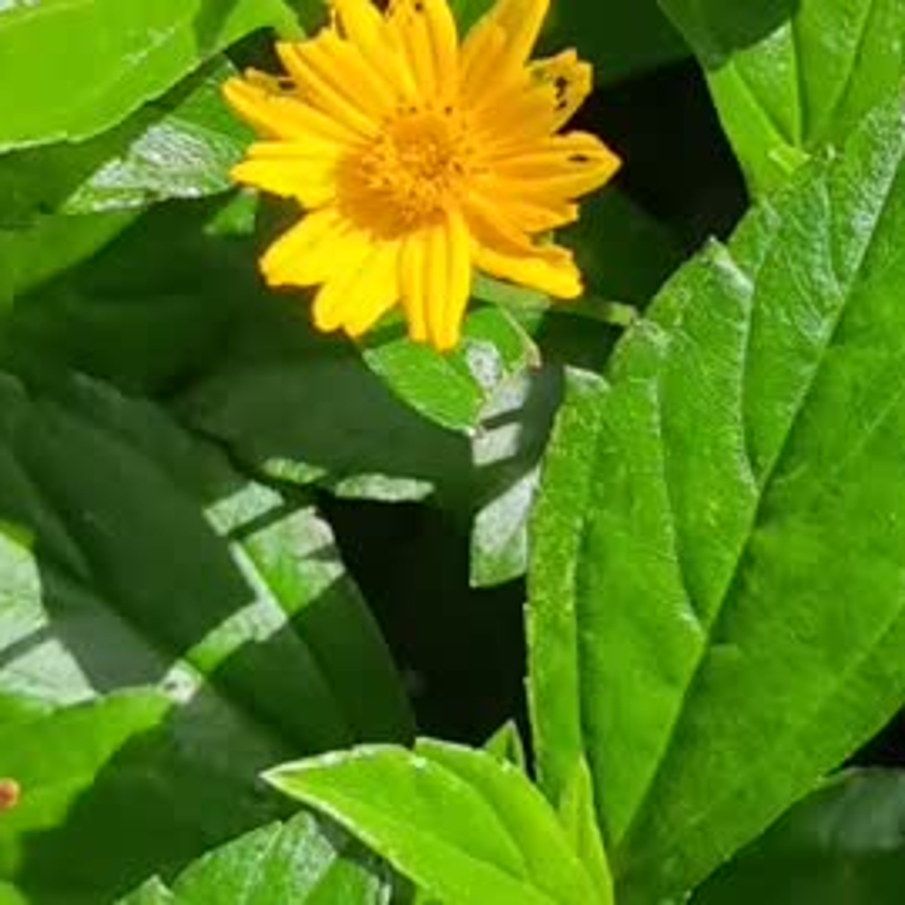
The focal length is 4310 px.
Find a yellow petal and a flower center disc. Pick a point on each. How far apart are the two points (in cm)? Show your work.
Yellow petal: pixel (450, 279), depth ≈ 31.3 cm
Flower center disc: pixel (407, 172), depth ≈ 32.0 cm
Gap across the image ≈ 0.9 cm
Depth gap = 32.0 - 31.3 = 0.7 cm
Straight-line distance = √(gap across the image² + depth gap²) = √(0.9² + 0.7²) = 1.1 cm
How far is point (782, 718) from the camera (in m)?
0.297
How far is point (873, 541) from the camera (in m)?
0.295
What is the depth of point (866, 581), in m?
0.295
